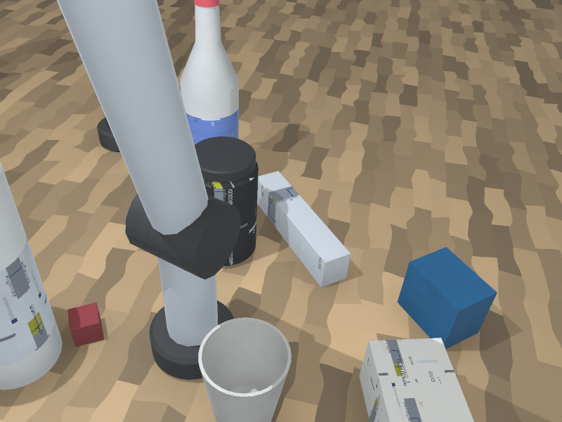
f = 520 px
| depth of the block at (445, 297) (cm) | 55.9 |
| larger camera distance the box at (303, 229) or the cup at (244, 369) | box |
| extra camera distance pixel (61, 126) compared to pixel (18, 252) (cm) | 46.2 |
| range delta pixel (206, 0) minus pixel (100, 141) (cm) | -27.0 |
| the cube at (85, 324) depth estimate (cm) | 55.4 |
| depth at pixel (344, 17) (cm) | 144.4 |
